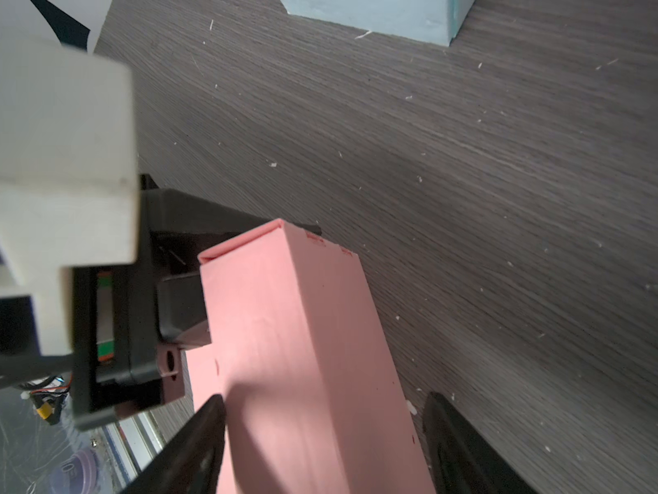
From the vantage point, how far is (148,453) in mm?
263

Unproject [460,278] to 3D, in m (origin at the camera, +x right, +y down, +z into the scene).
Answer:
(0.076, 0.017, 0.161)

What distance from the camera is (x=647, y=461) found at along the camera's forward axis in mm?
121

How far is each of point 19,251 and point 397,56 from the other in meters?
0.216

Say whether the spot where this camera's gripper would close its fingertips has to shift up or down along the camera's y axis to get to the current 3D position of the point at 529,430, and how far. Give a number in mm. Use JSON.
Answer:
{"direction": "down", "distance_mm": 36}

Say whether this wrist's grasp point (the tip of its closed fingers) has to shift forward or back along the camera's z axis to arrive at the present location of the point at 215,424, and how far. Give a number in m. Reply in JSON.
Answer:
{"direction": "back", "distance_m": 0.017}

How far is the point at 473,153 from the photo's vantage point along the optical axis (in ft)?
0.541

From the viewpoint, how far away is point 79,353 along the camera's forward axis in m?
0.093

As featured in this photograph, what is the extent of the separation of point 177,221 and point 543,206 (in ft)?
0.591

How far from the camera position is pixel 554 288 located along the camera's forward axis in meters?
0.142

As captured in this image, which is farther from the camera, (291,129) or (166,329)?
(291,129)

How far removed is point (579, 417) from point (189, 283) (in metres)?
0.188

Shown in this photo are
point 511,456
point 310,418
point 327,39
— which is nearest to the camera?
point 310,418

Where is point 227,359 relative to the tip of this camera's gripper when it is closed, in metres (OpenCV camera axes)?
(-0.034, -0.014, 0.003)

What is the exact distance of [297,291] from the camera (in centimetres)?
9.2

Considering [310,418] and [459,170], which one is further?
[459,170]

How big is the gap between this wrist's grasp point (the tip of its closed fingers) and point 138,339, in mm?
68

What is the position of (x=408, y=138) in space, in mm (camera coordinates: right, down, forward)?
(52, -67, 183)

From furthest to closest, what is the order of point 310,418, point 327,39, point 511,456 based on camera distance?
point 327,39
point 511,456
point 310,418

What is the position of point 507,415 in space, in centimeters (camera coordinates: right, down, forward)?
(9.3, 8.3, 14.5)

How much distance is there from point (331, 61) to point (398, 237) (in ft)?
0.464

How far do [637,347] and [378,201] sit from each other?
0.143 meters

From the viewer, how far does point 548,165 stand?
148 millimetres

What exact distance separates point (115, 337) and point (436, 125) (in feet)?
0.632

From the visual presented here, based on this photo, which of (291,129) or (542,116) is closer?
(542,116)

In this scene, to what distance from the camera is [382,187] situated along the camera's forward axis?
0.615 feet

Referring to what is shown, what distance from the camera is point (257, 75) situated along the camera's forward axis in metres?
0.251
